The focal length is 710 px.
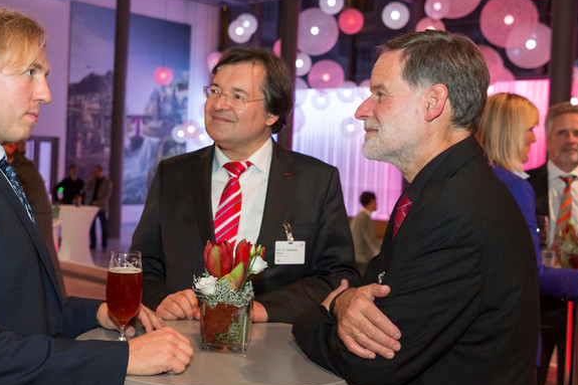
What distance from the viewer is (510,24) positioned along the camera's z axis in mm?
7719

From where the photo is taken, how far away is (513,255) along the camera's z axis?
58.1 inches

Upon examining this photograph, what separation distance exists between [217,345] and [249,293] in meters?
0.14

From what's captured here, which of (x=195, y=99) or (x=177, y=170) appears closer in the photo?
(x=177, y=170)

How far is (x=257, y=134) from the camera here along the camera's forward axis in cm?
237

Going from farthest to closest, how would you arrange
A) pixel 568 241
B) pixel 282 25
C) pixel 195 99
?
pixel 195 99 > pixel 282 25 > pixel 568 241

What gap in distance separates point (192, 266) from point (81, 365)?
3.09 ft

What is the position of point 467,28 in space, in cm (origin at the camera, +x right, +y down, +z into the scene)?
(346, -318, 1396)

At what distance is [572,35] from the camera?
7.43 meters

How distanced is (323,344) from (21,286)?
660 millimetres

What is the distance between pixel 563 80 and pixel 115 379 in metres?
7.01

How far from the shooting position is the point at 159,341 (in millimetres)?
1447

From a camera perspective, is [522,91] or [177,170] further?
[522,91]

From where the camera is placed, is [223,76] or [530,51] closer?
[223,76]

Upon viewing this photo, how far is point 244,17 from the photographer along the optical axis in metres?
10.3

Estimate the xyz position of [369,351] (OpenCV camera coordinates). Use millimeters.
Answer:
(159, 317, 1441)

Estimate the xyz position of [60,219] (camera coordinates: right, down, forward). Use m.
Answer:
(-2.90, 0.35, 8.89)

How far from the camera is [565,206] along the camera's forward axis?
3.59 metres

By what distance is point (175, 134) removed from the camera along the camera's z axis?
13233 mm

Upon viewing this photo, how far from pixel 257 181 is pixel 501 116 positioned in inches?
53.7

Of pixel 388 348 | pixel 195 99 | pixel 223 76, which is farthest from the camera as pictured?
pixel 195 99

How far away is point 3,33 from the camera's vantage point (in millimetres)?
1489

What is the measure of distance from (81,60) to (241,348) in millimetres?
14542
